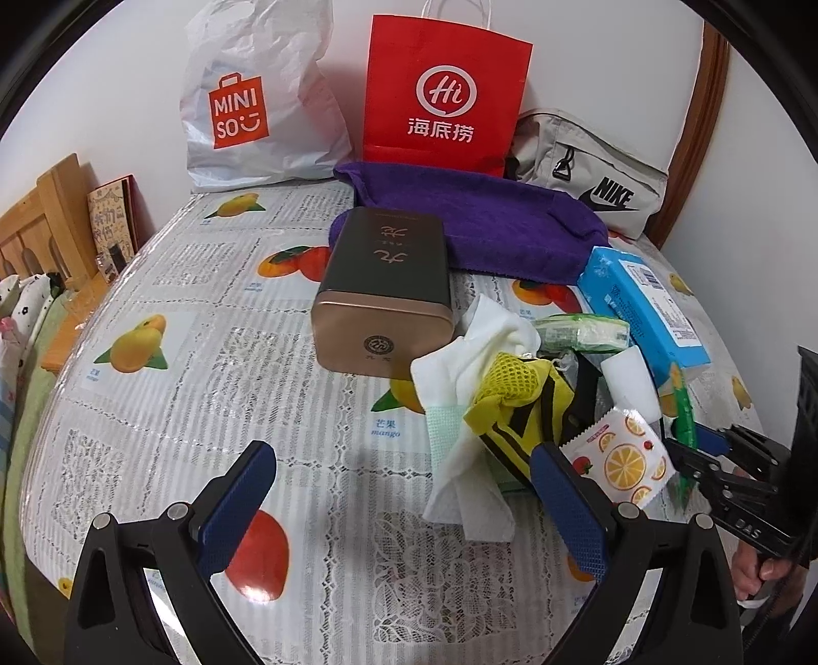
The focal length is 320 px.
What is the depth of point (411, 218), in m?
0.226
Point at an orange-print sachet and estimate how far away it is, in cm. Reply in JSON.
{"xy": [621, 456], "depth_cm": 14.0}
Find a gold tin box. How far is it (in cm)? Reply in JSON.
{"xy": [389, 292], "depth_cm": 17.1}
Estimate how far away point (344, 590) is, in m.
0.126
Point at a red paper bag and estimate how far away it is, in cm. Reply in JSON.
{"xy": [445, 92], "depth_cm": 32.3}
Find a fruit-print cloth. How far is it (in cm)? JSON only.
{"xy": [179, 409], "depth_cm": 17.0}
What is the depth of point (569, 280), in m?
0.305
